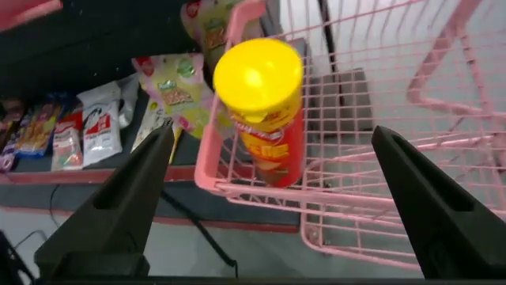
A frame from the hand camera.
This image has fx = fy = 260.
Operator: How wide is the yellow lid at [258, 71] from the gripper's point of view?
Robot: 75mm
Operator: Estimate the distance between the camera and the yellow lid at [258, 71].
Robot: 213mm
